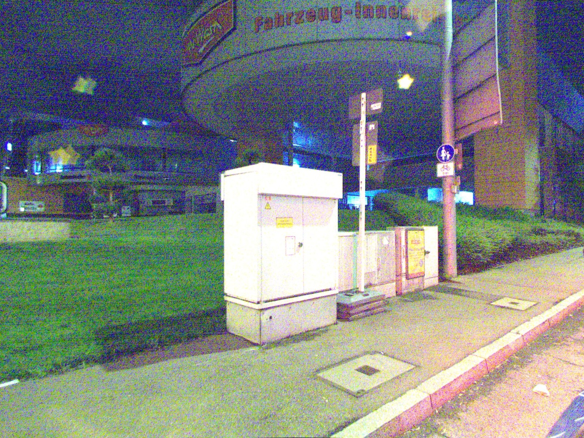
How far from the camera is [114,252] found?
21.8 feet

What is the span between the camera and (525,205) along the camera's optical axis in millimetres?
23568

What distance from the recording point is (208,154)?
173 ft

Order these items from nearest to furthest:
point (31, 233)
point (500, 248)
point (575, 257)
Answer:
point (31, 233)
point (500, 248)
point (575, 257)

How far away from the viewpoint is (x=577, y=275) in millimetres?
8520

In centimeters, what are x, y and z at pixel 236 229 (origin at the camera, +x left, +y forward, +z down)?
(64, 423, 12)

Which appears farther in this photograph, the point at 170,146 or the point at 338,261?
the point at 170,146

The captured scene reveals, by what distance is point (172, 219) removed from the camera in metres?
12.4

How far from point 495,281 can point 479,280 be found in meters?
0.30

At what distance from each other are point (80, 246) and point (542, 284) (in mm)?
8898

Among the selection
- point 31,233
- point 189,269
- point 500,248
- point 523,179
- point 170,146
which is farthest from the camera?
point 170,146

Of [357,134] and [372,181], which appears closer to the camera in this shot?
[357,134]

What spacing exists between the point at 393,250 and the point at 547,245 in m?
12.7

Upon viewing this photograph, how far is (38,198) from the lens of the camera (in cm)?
5517

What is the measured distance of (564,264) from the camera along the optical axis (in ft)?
33.8

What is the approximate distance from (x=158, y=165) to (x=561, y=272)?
5898 cm

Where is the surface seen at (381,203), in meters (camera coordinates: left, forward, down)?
(-4.29, 17.19, -0.74)

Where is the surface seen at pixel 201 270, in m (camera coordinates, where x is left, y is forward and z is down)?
(1.61, 6.50, 0.88)

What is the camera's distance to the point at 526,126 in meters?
23.5

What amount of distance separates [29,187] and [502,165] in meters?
61.1

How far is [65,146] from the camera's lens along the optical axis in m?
53.3

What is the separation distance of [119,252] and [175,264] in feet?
3.48

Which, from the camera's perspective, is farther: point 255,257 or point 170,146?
point 170,146
